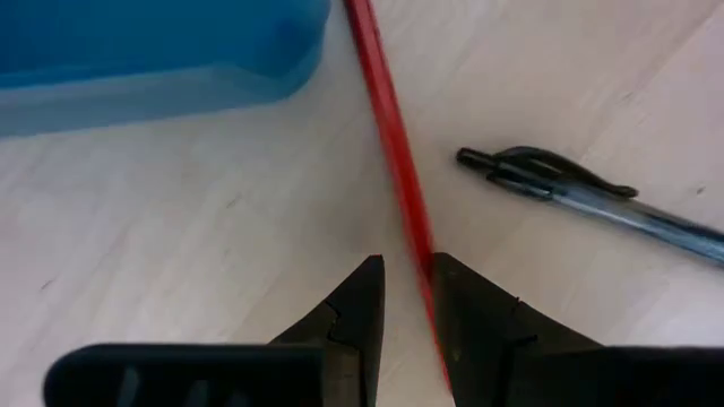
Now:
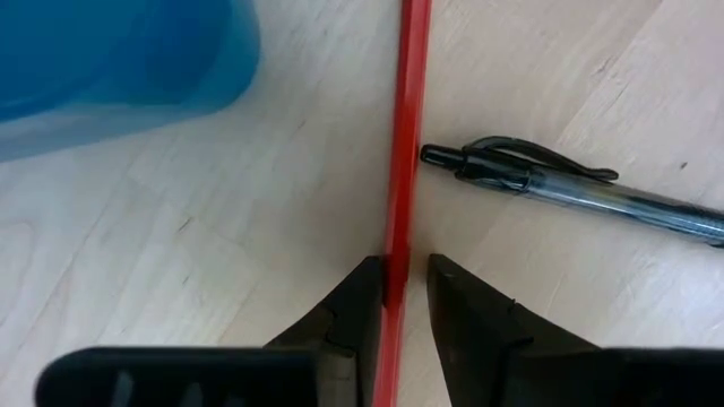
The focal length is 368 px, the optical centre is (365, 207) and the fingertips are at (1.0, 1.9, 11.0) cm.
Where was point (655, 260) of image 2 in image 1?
[670, 277]
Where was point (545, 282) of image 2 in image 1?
[562, 286]
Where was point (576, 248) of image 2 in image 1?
[594, 255]
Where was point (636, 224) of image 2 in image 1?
[653, 240]
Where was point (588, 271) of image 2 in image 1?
[603, 279]
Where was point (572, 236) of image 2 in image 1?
[592, 246]
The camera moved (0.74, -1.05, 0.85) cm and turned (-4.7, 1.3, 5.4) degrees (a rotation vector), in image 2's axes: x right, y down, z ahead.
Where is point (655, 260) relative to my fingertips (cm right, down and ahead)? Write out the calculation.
Match in image 1: (670, 277)
Lens distortion: small
Without the rotation = (670, 277) rotated by (4.7, -1.3, -5.4) degrees = (657, 217)
Parallax in y = 217 - 260 = -43 px
Pixels from centre = 217 - 207 = 10 px
Depth = (focal length * move down - pixels from centre * move ahead) / parallax = (368 * (-1.05) - 10 * 0.85) / (-43) = (-386.4 - 8.5) / (-43) = -394.9 / (-43) = 9.2 cm
Right of the camera = (x - centre x) * depth / focal length = (655 - 365) * 9.2 / 368 = 7.2 cm
Down from the camera = (y - centre y) * depth / focal length = (260 - 207) * 9.2 / 368 = 1.3 cm
Offset = (right, down, depth) - fingertips = (7.2, 1.3, 9.2) - (1.0, 1.9, 11.0) = (6.2, -0.6, -1.8) cm
Between the fingers? no
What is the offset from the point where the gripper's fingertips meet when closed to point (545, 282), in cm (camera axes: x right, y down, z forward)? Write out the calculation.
Match in image 1: (562, 286)
Lens distortion: small
Without the rotation = (562, 286) rotated by (4.7, -1.3, -5.4) degrees = (554, 236)
Parallax in y = 236 - 282 = -46 px
Pixels from centre = 236 - 207 = 29 px
Depth = (focal length * move down - pixels from centre * move ahead) / parallax = (368 * (-1.05) - 29 * 0.85) / (-46) = (-386.4 - 24.65) / (-46) = -411.05 / (-46) = 8.9 cm
Right of the camera = (x - centre x) * depth / focal length = (545 - 365) * 8.9 / 368 = 4.4 cm
Down from the camera = (y - centre y) * depth / focal length = (282 - 207) * 8.9 / 368 = 1.8 cm
Offset = (right, down, depth) - fingertips = (4.4, 1.8, 8.9) - (1.0, 1.9, 11.0) = (3.4, -0.1, -2.1) cm
Between the fingers? maybe
